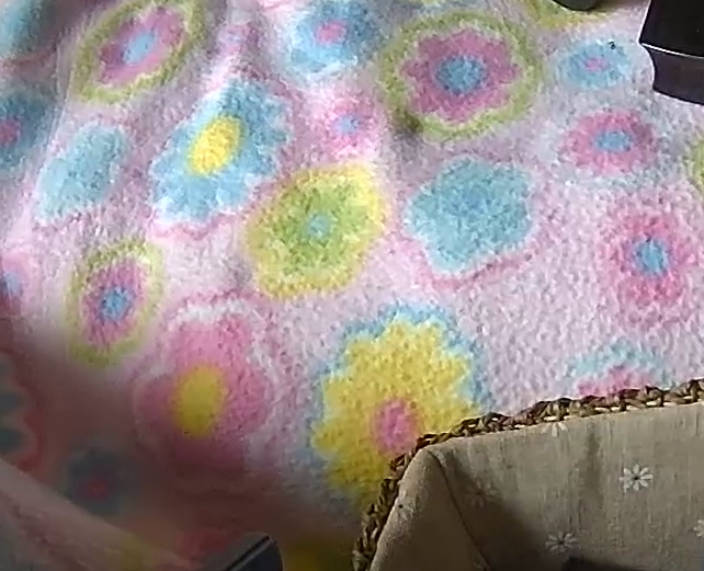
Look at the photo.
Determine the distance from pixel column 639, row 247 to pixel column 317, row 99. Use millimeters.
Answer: 151 millimeters
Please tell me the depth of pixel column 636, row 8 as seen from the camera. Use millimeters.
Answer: 342 millimeters
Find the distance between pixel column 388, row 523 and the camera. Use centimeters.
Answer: 21.2 centimeters
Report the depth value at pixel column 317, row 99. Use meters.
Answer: 0.334 meters
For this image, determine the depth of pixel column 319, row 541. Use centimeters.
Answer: 25.0 centimeters
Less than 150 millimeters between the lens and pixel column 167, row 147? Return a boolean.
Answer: false
